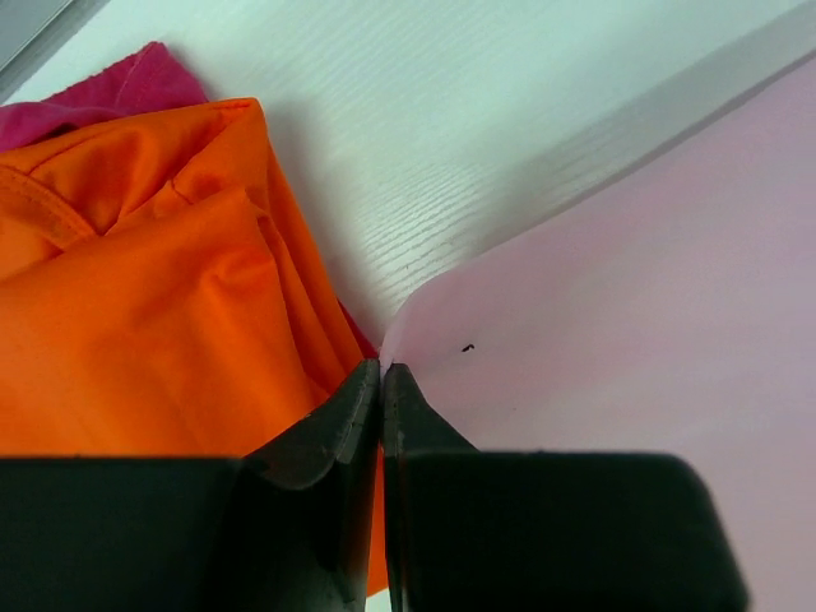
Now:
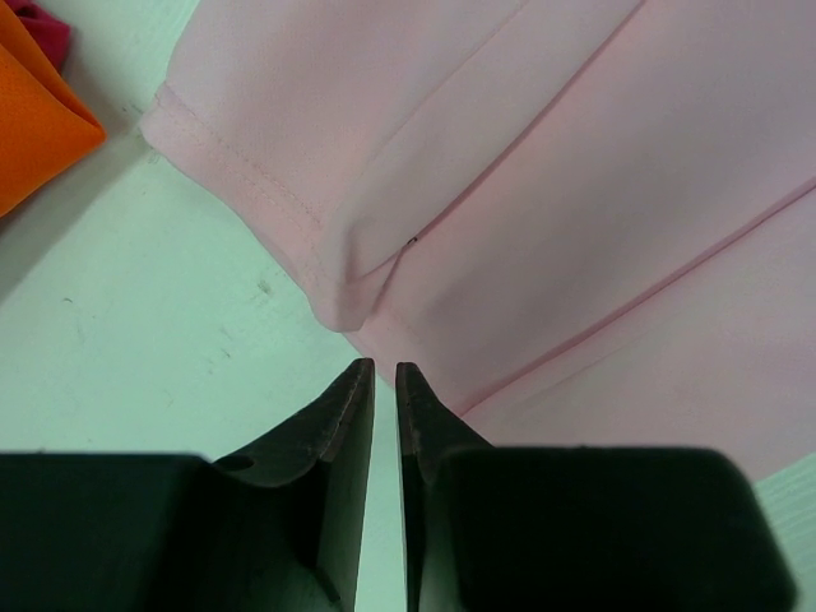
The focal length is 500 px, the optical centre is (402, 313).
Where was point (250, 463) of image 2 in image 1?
on the gripper
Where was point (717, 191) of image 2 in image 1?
out of view
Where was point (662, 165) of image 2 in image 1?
out of view
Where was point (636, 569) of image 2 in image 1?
on the gripper
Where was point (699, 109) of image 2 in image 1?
out of view
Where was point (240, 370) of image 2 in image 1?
out of view
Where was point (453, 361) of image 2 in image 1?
out of view
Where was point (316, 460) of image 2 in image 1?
on the gripper
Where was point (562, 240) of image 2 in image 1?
out of view
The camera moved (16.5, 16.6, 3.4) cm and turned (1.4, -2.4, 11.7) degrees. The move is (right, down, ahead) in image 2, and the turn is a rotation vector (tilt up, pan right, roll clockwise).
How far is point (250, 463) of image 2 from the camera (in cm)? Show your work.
In image 1: it moves with the camera, so can't triangulate
Depth by eye ≈ 7.3 cm
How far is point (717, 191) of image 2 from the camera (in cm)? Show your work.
In image 1: out of view, so can't triangulate
Depth by eye ≈ 16.7 cm
